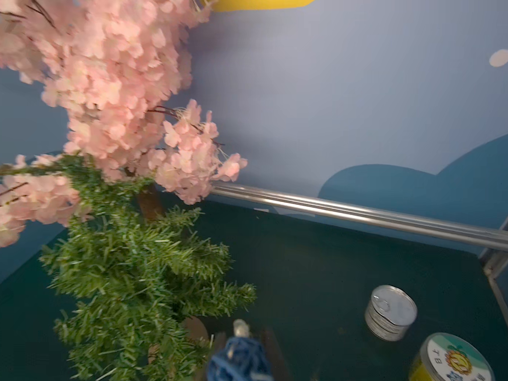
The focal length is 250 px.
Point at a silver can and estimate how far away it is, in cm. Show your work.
Position in the image: (391, 312)
Edge pixels: (374, 333), (403, 291)
Size in pixels = sqrt((403 - 374)**2 + (333 - 291)**2) = 51 px
Physical size ~ 9.5 cm
Distance from the camera = focal length * physical size / size in pixels = 250 * 9.5 / 51 = 46.6 cm
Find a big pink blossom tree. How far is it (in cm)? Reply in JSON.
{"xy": [106, 54], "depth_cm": 34.5}
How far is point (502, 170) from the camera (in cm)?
50.2
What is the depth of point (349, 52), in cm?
48.1
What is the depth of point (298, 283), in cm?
59.0
